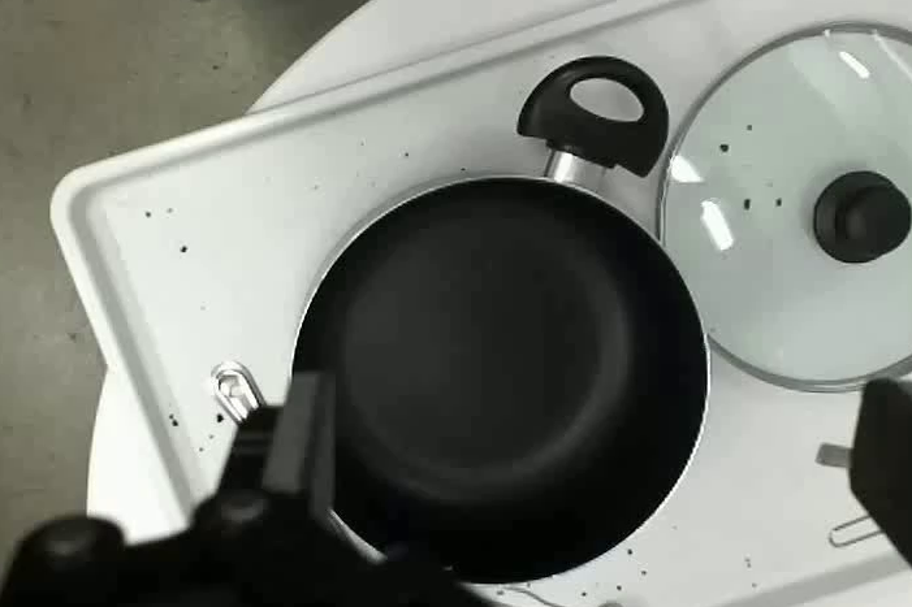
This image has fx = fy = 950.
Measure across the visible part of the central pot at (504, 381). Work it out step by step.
Physical size: about 25.0 cm
Opposite edges: (294, 362), (691, 297)
Apparent size = sqrt((691 - 294)^2 + (362 - 297)^2) = 402 px
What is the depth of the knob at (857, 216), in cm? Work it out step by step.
Physical size: about 5.9 cm
Opposite edges: (828, 186), (891, 250)
Apparent size = sqrt((891 - 828)^2 + (250 - 186)^2) = 90 px
Depth = focal length * physical size / apparent size = 950 * 5.9 / 90 = 62.3 cm
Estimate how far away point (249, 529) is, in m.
0.113
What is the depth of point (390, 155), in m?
0.647
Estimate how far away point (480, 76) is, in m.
0.638
